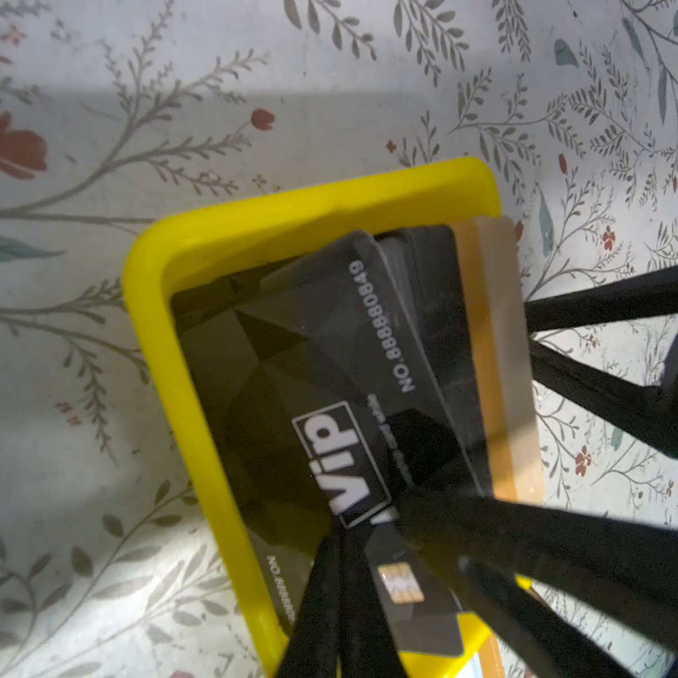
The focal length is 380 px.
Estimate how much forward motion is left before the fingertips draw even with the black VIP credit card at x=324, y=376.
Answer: 0.4in
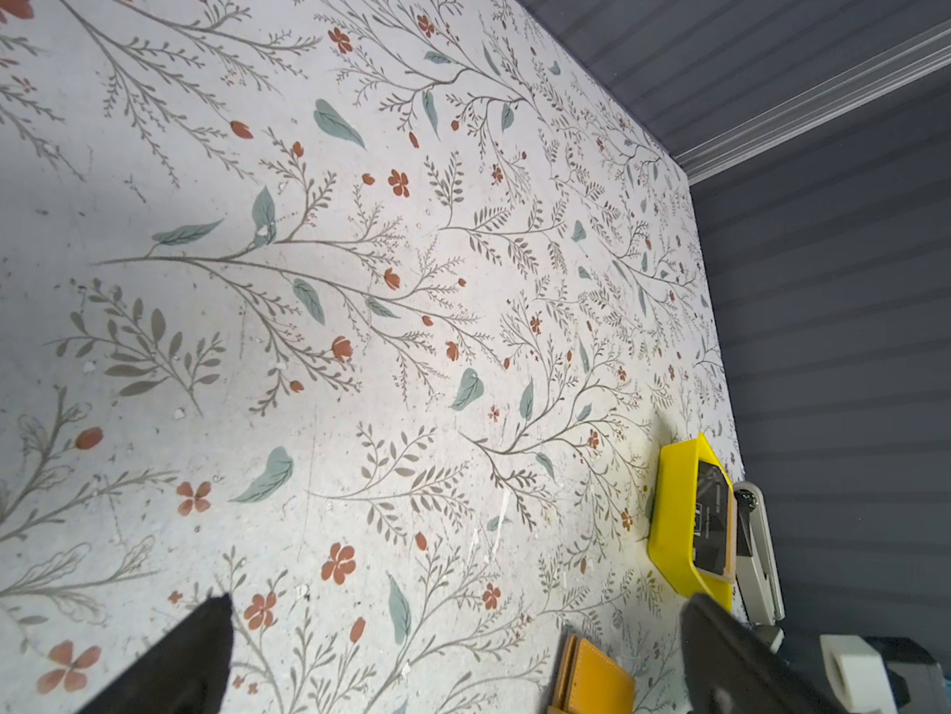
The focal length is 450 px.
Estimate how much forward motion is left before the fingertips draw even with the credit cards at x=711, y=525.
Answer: 9.5in
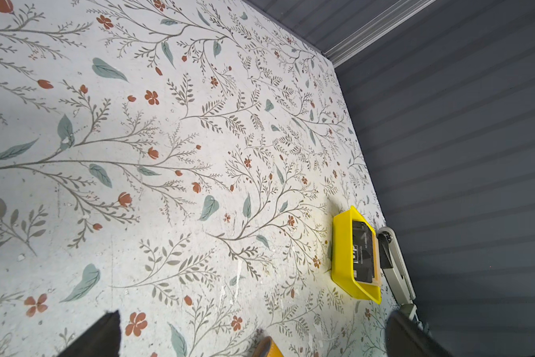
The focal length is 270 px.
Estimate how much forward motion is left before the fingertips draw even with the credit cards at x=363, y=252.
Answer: 10.9in
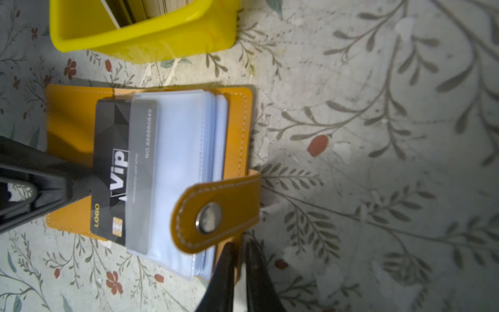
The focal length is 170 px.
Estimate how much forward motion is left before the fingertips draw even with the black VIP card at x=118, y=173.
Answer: 1.3in
